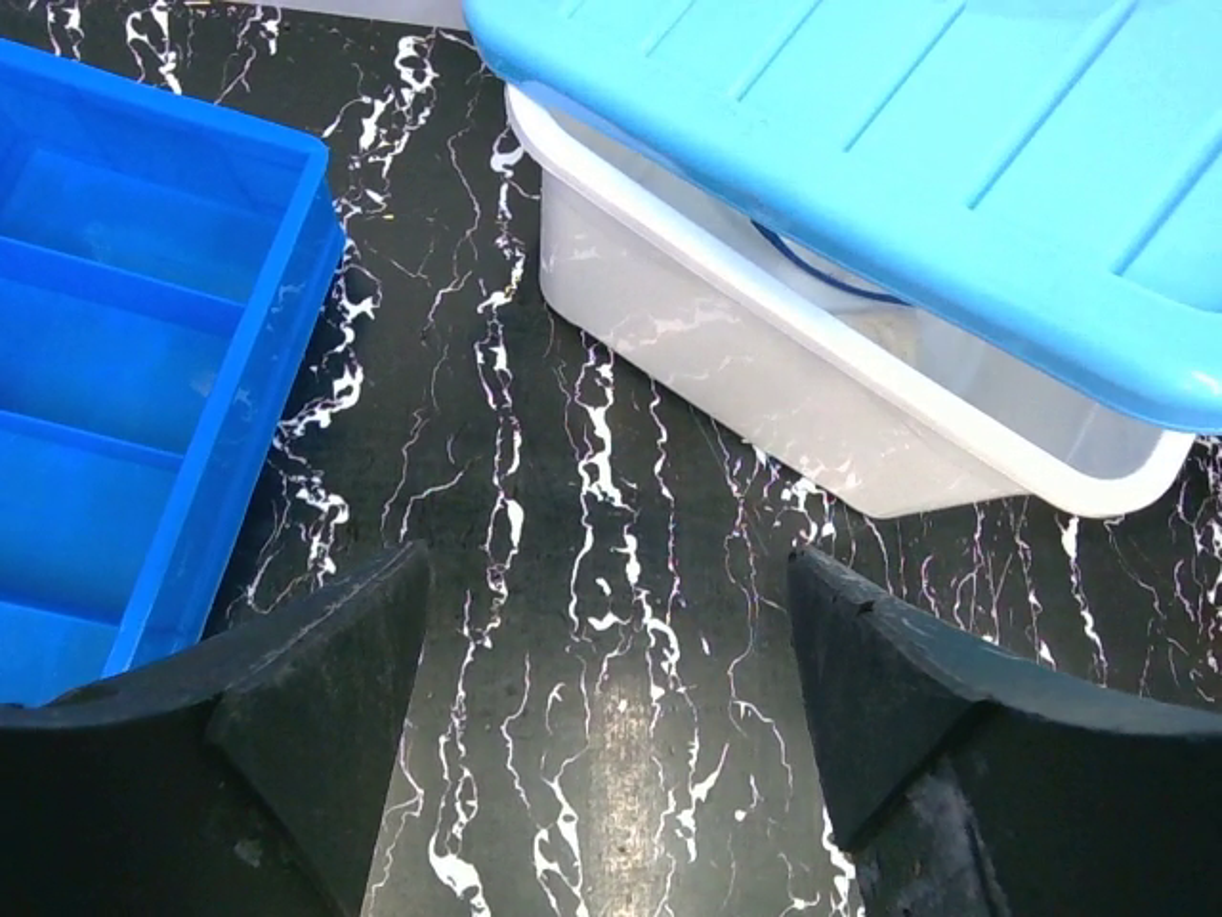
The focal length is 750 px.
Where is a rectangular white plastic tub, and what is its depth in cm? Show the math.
Location: (905, 415)
Endpoints: (543, 226), (1109, 516)
Apparent size = sqrt((1109 - 543)^2 + (516 - 226)^2) = 636 px
Actual size ≈ 28.7 cm
Depth = focal length * actual size / apparent size = 750 * 28.7 / 636 = 33.8 cm
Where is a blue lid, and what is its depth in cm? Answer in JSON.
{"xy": [1003, 161], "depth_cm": 21.4}
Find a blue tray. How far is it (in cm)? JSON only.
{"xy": [172, 239], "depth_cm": 43.4}
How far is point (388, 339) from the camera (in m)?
0.45
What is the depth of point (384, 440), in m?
0.43
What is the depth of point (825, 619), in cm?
12.3
